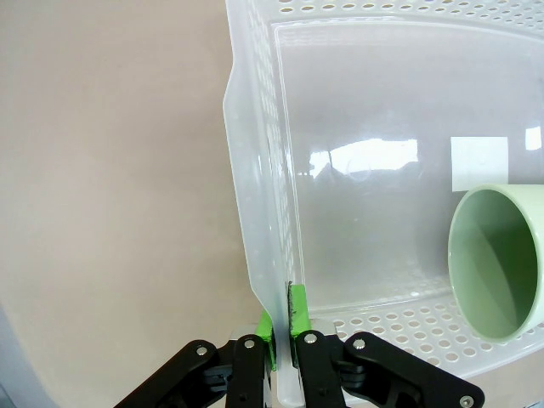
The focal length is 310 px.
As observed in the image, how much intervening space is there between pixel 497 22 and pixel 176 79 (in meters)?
0.231

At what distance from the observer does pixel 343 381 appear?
96mm

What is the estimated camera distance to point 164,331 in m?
0.240

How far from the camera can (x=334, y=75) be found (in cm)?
17.7

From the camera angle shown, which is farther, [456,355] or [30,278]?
[30,278]

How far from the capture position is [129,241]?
222 mm

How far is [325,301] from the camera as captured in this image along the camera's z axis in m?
0.216

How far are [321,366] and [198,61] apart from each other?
18.7 centimetres

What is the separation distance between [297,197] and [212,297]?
0.099m

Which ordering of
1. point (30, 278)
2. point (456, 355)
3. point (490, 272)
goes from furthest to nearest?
point (30, 278) > point (490, 272) > point (456, 355)

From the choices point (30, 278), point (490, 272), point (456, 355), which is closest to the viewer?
point (456, 355)

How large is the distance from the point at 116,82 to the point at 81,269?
0.165 m

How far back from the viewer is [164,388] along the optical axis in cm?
7.9

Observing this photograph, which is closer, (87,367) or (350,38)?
(350,38)

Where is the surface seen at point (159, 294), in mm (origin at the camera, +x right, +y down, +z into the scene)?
(-90, 69, 230)

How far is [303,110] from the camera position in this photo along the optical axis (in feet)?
0.607

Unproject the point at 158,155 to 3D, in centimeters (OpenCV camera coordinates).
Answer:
(-7.9, -3.7, 20.2)

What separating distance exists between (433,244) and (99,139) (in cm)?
25.9

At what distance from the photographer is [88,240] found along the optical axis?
0.228m

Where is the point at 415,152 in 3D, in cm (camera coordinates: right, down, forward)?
(9.4, -3.6, 18.4)

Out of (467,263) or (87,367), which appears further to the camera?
(87,367)

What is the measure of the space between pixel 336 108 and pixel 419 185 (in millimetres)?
75

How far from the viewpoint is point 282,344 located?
0.121m
